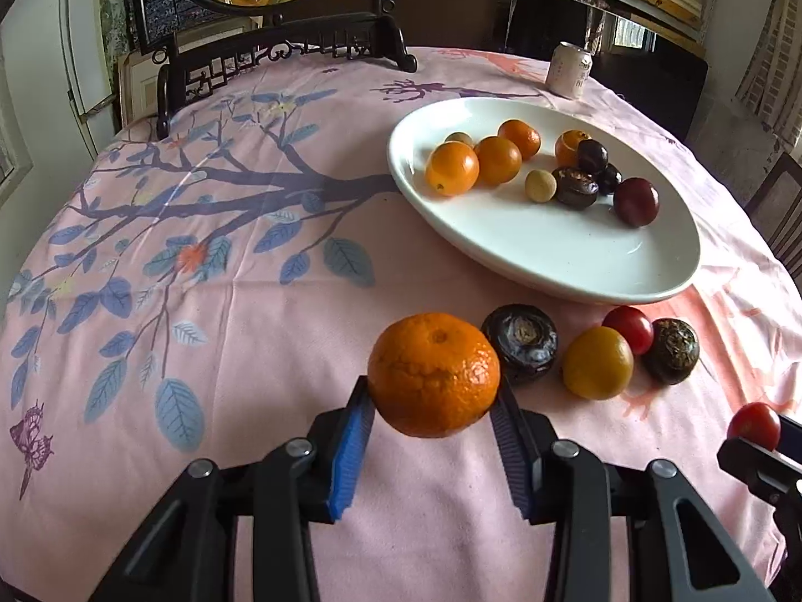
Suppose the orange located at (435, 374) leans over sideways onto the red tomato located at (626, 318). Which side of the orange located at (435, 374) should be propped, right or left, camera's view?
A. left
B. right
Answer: B. right
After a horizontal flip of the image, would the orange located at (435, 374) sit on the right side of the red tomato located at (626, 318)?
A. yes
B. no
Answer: A. yes
